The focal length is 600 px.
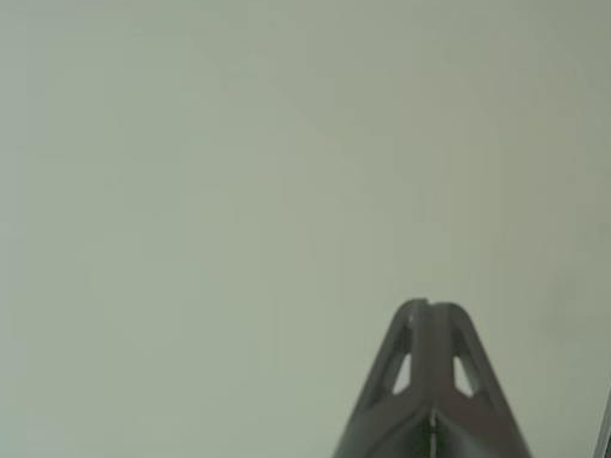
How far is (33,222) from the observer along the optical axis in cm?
74.4

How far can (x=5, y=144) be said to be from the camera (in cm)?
70.8

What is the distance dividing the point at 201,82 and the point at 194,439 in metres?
0.503

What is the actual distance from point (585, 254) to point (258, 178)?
43.8 cm

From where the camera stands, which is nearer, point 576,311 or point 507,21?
point 507,21

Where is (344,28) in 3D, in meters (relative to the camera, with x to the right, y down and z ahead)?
(0.044, -0.213, 0.665)

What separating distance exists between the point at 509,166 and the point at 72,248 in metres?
0.533

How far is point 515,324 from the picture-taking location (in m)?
0.799

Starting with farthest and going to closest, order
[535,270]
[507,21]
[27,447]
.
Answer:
[27,447], [535,270], [507,21]

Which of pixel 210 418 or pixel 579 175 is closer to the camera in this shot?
pixel 579 175

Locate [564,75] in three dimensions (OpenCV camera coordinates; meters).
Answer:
(0.296, -0.179, 0.662)

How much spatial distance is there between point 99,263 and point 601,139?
2.064 ft

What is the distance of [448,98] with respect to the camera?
2.238 ft

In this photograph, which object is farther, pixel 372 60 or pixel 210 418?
pixel 210 418

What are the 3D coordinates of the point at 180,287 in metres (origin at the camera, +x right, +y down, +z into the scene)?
(-0.155, 0.075, 0.779)

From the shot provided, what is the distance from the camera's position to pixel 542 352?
818mm

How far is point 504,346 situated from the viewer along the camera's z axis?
2.668 feet

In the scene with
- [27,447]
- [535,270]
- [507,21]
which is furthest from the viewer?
[27,447]

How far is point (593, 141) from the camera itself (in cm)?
68.9

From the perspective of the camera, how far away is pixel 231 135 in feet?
2.332

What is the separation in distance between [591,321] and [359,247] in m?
0.362

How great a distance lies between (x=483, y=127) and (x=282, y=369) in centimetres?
42.3

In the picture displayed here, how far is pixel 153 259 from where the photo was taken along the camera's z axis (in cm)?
76.4
